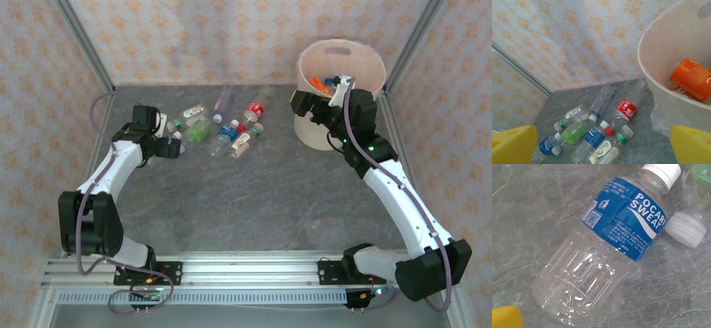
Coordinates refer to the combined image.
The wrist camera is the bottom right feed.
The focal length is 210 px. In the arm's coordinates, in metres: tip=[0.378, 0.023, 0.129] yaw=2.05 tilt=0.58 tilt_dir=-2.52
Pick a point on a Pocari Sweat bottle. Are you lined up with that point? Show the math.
Pocari Sweat bottle: at (613, 233)
Spot straight below the gripper: (636, 287)
Error right in the picture ≈ -0.013 m
Error up in the picture ≈ 0.046 m
Picture right, in the arm's axes = (cos(yaw), sin(yaw)) = (cos(2.05), sin(2.05)) = (-0.461, 0.887)
Picture up, in the arm's axes = (-sin(yaw), cos(yaw)) = (-0.887, -0.461)
Move = error right * picture right + error up * picture up = -0.013 * (-0.461, 0.887) + 0.046 * (-0.887, -0.461) = (-0.035, -0.033) m
Goal = tip + move = (0.378, 0.023) + (-0.035, -0.033) = (0.343, -0.010) m
Distance to move = sqrt((-0.035)^2 + (-0.033)^2) = 0.048 m
Lined up (within 0.02 m)? 0.048 >= 0.02, so no
